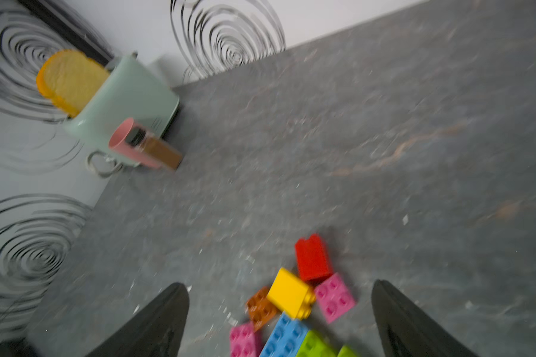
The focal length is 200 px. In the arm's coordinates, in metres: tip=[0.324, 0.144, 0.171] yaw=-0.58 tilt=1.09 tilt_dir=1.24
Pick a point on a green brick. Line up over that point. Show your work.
Green brick: at (312, 339)
Where the gripper would land: (341, 304)
Gap right in the image: about -0.034 m
Gap up in the image: about -0.027 m
Image right, in the arm's axes = (cos(yaw), sin(yaw)) = (cos(-0.58), sin(-0.58)) = (0.836, -0.548)
Image up, in the arm's axes = (-sin(yaw), cos(yaw)) = (0.548, 0.836)
Move = gap right * image right + gap up * image up = -0.034 * (0.836, -0.548) + (-0.027) * (0.548, 0.836) = (-0.043, -0.004) m
Goal = tip + move = (0.324, 0.144) + (-0.043, -0.004) = (0.281, 0.140) m
Length of the move = sqrt((-0.043)^2 + (-0.004)^2) = 0.043 m
Already lined up (within 0.02 m)? 0.043 >= 0.02, so no
